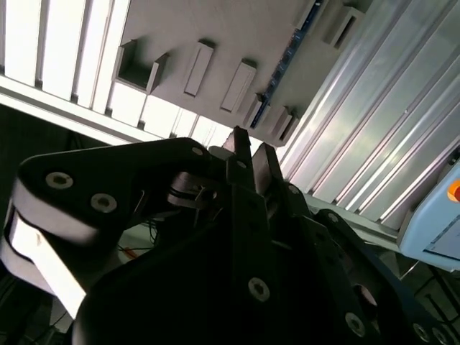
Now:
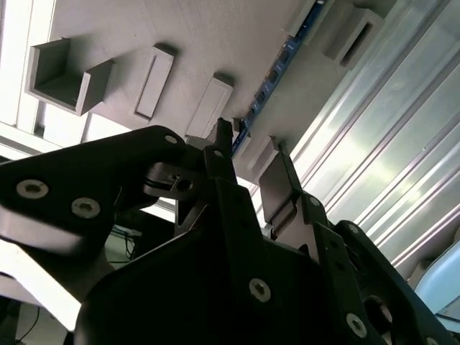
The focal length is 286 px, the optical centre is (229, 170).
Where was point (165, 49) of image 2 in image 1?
[207, 43]
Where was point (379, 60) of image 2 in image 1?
[364, 43]
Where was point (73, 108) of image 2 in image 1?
[145, 89]
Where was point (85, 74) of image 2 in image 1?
[155, 63]
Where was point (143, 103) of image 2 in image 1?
[190, 85]
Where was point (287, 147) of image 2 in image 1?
[297, 114]
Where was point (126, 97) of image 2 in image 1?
[178, 81]
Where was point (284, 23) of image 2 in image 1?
[292, 20]
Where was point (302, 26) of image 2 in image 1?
[305, 21]
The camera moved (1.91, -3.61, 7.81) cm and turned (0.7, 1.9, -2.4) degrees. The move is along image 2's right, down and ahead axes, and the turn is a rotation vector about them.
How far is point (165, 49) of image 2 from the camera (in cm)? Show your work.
Match in image 1: (207, 43)
Lens distortion: small
Corrected for the turn = (207, 43) rotated by (-0.7, -1.9, 2.4) degrees = (203, 46)
Disparity in x = 203 - 165 = 38 px
Pixels from centre = 203 - 229 = -26 px
Depth = (focal length * move right - pixels from centre * move ahead) / disparity = (286 * 1.91 - (-26) * 7.81) / 38 = (546.26 - (-203.06)) / 38 = 749.32 / 38 = 19.7 cm
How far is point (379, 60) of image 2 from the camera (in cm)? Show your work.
Match in image 1: (364, 43)
Lens distortion: small
Corrected for the turn = (364, 43) rotated by (-0.7, -1.9, 2.4) degrees = (357, 54)
Disparity in x = 357 - 379 = -22 px
Pixels from centre = 357 - 229 = 128 px
Depth = (focal length * move right - pixels from centre * move ahead) / disparity = (286 * 1.91 - 128 * 7.81) / (-22) = (546.26 - 999.68) / (-22) = -453.42 / (-22) = 20.6 cm
